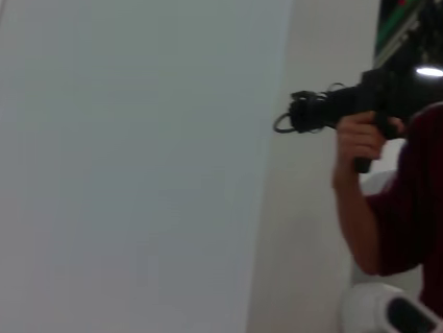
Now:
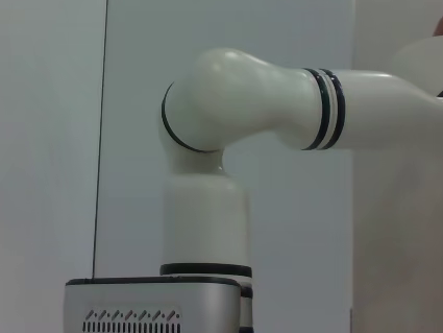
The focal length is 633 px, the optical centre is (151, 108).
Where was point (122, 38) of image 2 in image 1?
out of view
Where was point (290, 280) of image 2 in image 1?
out of view
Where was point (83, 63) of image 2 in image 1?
out of view
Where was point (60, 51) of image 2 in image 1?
out of view
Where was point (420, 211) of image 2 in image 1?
out of view
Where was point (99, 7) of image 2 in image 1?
out of view
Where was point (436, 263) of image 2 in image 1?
out of view
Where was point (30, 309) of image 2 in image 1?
out of view
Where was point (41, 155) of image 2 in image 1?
out of view
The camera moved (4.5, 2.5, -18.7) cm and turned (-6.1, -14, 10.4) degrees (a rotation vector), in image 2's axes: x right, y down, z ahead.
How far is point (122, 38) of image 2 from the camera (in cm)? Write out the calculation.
Same point in image 1: out of view, so can't triangulate
Depth by eye ≈ 100.5 cm
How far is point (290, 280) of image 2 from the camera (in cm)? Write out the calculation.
Same point in image 1: out of view, so can't triangulate
Depth by eye ≈ 89.2 cm
